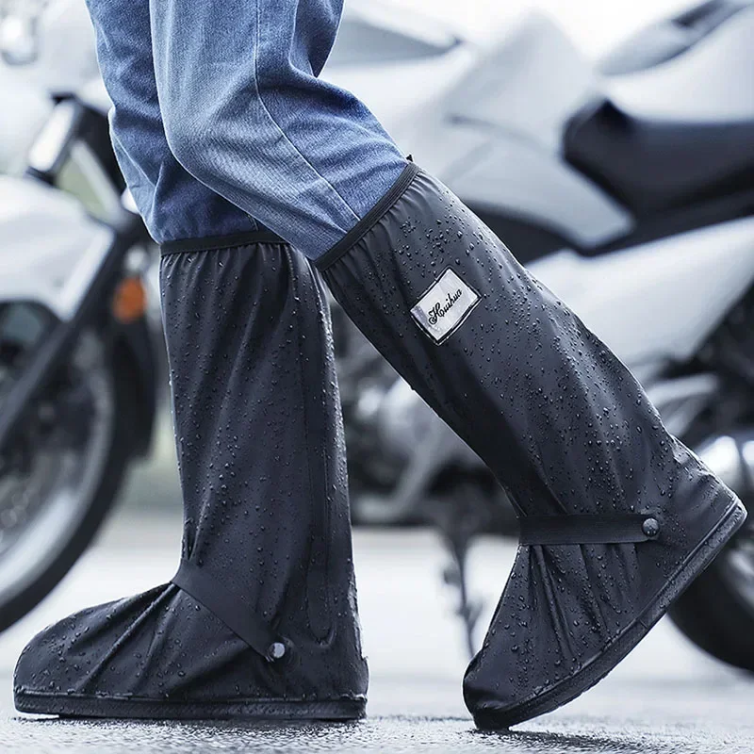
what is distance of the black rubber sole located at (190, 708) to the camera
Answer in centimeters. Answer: Close to 208.6 centimeters.
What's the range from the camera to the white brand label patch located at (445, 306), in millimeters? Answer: It's about 1979 millimeters away.
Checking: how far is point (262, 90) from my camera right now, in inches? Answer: About 76.7 inches from the camera.
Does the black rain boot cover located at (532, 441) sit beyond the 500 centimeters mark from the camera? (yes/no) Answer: no
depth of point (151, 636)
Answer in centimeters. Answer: About 210.2 centimeters.
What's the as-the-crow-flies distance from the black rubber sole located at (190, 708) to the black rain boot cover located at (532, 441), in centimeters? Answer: ~39.4 centimeters
